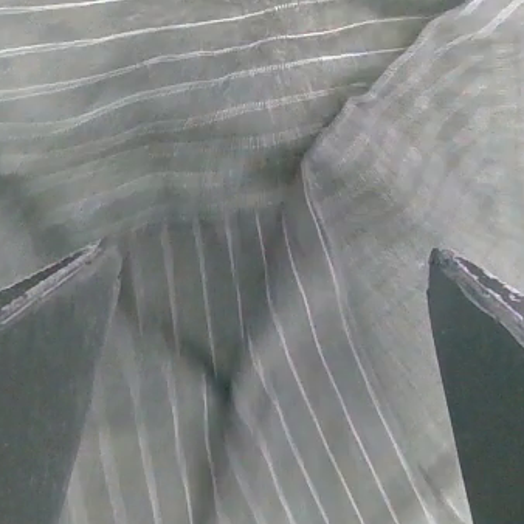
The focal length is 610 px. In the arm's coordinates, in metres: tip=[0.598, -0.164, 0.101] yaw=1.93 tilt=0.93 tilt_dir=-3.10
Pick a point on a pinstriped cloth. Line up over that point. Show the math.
Pinstriped cloth: pixel (210, 50)
Spot straight below the gripper: (194, 229)
Error right in the image: about 0.002 m
Error up in the image: about 0.065 m
Image right, in the arm's axes = (cos(yaw), sin(yaw)) = (cos(1.93), sin(1.93)) = (-0.352, 0.936)
Image up, in the arm's axes = (-sin(yaw), cos(yaw)) = (-0.936, -0.352)
Move = error right * image right + error up * image up = 0.002 * (-0.352, 0.936) + 0.065 * (-0.936, -0.352) = (-0.062, -0.021) m
Target = tip + move = (0.598, -0.164) + (-0.062, -0.021) = (0.536, -0.185) m
Length of the move = sqrt((-0.062)^2 + (-0.021)^2) = 0.065 m
Lined up before the move (within 0.02 m)? 0.065 >= 0.02, so no
